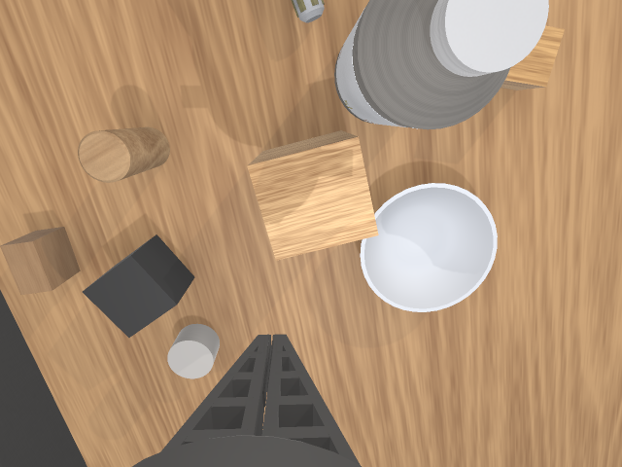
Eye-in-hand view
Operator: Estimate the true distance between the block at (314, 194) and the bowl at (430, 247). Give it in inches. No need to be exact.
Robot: About 5 in apart.
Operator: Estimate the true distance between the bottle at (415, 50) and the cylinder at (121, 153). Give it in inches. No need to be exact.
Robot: About 6 in apart.
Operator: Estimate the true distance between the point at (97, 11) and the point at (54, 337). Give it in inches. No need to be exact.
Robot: About 10 in apart.
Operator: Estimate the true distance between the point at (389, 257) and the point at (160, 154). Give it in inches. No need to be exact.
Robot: About 7 in apart.
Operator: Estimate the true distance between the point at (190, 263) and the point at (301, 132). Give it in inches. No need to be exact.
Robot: About 5 in apart.
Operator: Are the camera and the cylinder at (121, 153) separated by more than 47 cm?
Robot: no
